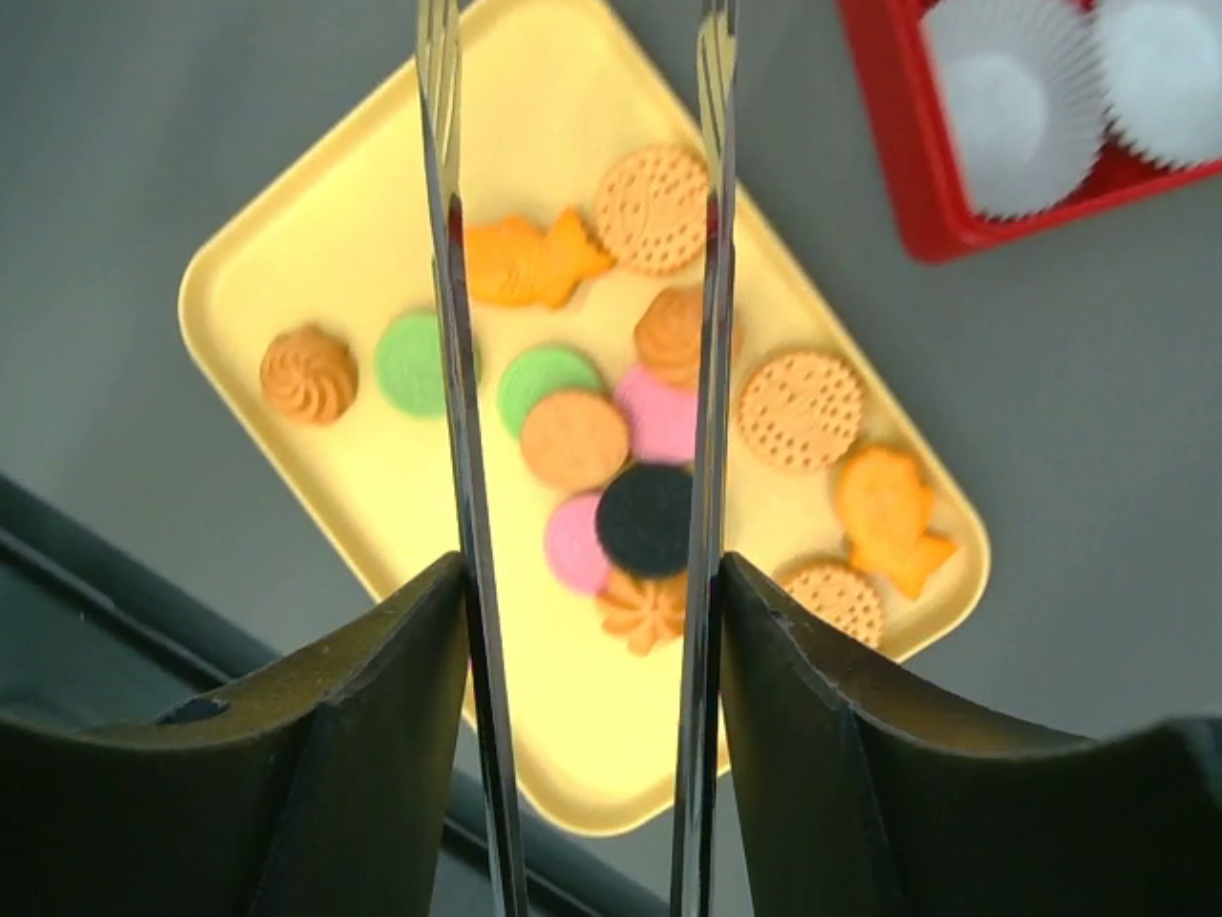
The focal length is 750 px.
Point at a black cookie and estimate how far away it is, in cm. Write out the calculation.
Position in the image: (642, 516)
Opposite edges: (639, 575), (646, 465)
Size in pixels = √((646 - 639)² + (575 - 465)²) = 110 px
Physical size ≈ 4.3 cm
Distance = focal length · physical size / size in pixels = 750 · 4.3 / 110 = 29.3 cm
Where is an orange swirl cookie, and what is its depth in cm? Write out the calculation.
Position in the image: (308, 373)
Opposite edges: (268, 351), (351, 401)
Size in pixels = √((351 - 268)² + (401 - 351)²) = 97 px
Physical size ≈ 4.0 cm
Distance = focal length · physical size / size in pixels = 750 · 4.0 / 97 = 30.9 cm
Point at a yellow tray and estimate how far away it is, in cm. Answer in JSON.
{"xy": [562, 94], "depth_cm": 29.5}
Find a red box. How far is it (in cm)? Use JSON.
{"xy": [940, 228], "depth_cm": 24.5}
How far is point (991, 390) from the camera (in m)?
0.29
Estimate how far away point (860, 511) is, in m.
0.29
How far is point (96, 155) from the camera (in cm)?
32.4
